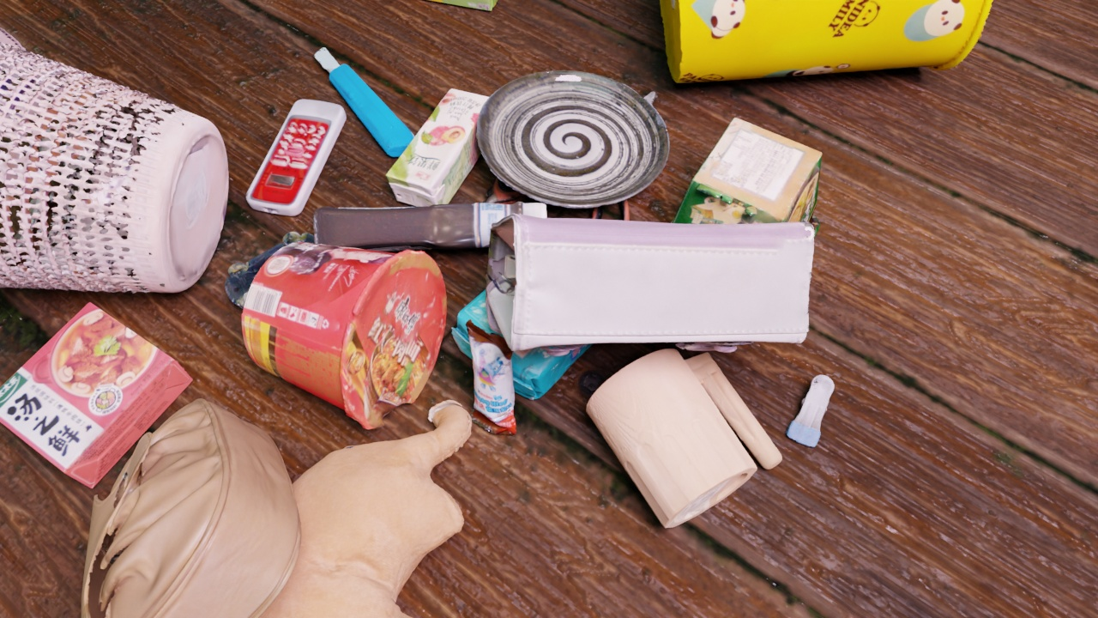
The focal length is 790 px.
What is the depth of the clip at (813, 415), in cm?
61.7
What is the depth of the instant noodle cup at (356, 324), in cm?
61.3
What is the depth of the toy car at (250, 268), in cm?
69.3
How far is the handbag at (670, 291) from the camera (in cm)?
55.1
